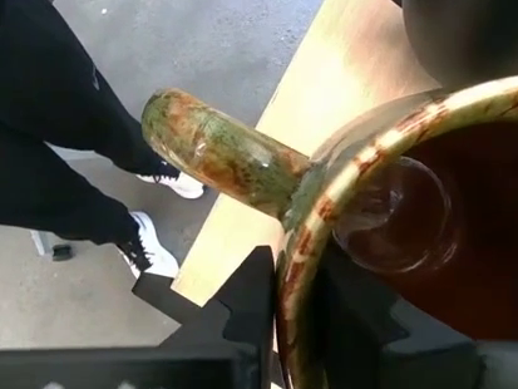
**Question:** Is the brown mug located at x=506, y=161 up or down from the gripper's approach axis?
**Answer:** up

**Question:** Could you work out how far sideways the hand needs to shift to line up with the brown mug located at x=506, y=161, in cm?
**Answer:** right: 6.8 centimetres

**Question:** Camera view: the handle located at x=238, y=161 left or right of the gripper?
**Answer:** left

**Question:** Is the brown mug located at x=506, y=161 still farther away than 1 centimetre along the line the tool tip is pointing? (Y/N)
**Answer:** Y

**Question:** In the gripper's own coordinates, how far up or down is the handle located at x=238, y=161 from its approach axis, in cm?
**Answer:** up: 2.7 centimetres

